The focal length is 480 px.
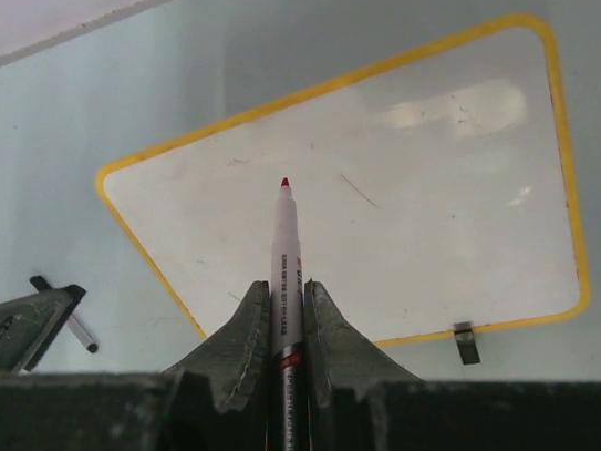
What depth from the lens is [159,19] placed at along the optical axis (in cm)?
60.0

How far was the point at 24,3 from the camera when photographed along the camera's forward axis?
63.2cm

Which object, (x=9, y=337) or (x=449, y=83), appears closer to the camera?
(x=449, y=83)

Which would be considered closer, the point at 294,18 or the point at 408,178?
the point at 408,178

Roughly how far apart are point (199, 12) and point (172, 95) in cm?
10.8

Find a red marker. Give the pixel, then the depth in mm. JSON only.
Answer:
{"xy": [282, 242], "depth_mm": 148}

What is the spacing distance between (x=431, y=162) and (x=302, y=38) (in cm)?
28.1

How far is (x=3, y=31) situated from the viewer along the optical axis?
2.241 ft

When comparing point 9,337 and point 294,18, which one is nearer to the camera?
point 9,337

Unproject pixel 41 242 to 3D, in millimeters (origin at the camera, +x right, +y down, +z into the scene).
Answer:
(-330, 21, 596)

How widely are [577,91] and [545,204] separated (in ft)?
0.500

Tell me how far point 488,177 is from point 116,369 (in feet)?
1.386

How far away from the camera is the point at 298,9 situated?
51.2 centimetres

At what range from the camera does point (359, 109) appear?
0.271 m

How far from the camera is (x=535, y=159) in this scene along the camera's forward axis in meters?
0.270

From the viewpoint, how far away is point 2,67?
72.2 cm

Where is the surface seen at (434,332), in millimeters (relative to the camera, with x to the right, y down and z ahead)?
(101, 81, 359)

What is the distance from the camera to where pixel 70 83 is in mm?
644
